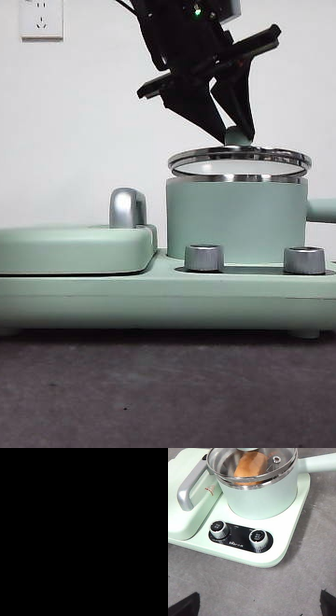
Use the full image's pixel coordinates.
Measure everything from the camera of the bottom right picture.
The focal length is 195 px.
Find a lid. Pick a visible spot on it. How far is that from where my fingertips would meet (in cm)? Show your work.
Where the fingertips would meet: at (261, 598), depth ≈ 12.3 cm
Lid: at (219, 461), depth ≈ 36.8 cm
Forward = object depth − fingertip depth = 36.8 − 12.3 = 24.5 cm
Right of the fingertips ≈ -7.6 cm
Down from the fingertips ≈ -19.9 cm
Total distance = √(forward² + right² + down²) = √(24.5² + (-7.6)² + (-19.9)²) = 32.5 cm
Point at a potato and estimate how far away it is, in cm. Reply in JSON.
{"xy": [250, 465], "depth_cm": 35.2}
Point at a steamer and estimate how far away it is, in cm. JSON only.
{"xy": [262, 495], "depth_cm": 34.1}
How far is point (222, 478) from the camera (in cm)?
33.5
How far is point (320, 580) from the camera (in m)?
0.364
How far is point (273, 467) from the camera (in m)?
0.353
